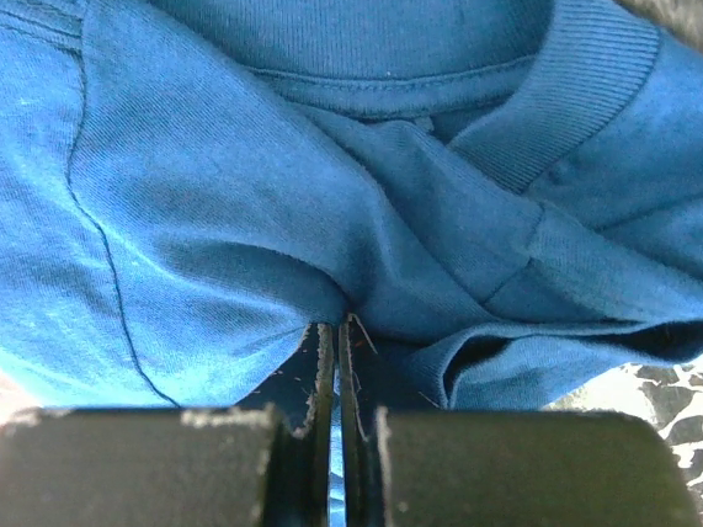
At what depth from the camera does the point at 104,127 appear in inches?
4.60

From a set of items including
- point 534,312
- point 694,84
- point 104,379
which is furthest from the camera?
point 104,379

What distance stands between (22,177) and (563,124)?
0.140 m

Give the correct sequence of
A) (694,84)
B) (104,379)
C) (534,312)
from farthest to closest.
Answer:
(104,379), (534,312), (694,84)

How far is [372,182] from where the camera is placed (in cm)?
11.3

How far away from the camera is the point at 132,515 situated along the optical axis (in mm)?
30

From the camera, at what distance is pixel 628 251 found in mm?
113

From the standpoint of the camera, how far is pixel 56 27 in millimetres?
107

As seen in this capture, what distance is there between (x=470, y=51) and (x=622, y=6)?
0.097 feet

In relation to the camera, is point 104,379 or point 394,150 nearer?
point 394,150

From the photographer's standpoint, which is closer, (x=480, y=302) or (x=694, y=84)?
(x=694, y=84)

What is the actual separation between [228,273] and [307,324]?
1.01 inches

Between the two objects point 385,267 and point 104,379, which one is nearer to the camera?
point 385,267

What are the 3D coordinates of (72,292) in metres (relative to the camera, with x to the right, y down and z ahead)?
(-0.086, 0.009, 0.146)

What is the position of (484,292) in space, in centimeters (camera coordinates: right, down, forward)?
(3.4, 0.7, 12.4)

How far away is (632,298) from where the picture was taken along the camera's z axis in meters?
0.115

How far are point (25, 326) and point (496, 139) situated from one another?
154 millimetres

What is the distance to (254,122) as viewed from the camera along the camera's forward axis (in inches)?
4.36

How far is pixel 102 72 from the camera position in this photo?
111mm

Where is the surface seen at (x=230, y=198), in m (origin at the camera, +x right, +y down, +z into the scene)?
(-0.030, -0.016, 0.121)

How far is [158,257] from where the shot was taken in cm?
12.8

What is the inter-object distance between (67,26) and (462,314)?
0.116m
